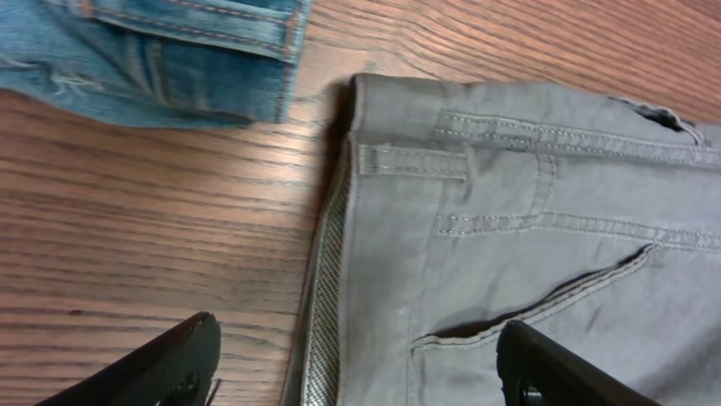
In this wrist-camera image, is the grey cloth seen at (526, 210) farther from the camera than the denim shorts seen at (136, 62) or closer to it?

farther

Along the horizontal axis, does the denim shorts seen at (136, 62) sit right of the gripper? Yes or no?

No.

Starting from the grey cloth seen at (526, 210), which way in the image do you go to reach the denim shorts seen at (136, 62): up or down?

up

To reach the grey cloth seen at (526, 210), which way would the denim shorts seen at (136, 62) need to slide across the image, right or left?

right

